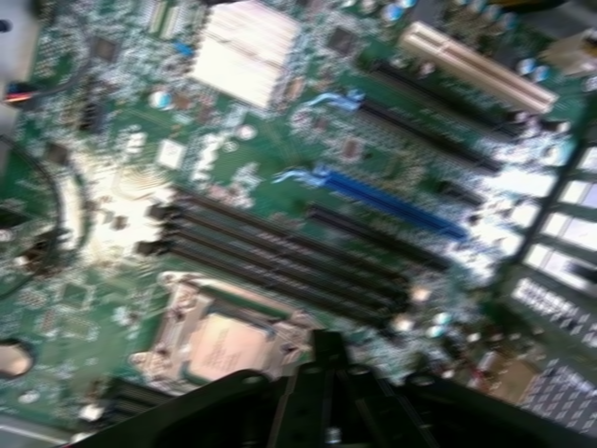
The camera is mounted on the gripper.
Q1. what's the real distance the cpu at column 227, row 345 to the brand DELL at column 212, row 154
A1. Approx. 10.9 cm.

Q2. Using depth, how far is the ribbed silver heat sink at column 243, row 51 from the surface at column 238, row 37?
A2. Approx. 0.7 cm.

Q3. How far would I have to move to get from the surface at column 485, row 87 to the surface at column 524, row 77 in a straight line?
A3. Approx. 2.4 cm.

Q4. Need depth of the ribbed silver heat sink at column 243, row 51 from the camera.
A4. Approx. 17.5 cm.

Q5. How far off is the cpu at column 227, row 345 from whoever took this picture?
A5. Approx. 21.3 cm.

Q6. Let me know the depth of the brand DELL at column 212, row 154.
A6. Approx. 19.4 cm.

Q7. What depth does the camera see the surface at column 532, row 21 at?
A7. Approx. 18.9 cm.

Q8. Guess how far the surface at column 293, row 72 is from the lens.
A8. Approx. 18.7 cm.

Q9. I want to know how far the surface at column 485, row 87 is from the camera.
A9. Approx. 19.1 cm.

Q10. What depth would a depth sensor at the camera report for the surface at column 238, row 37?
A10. Approx. 17.3 cm.

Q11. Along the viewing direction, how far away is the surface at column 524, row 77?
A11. Approx. 19.4 cm.

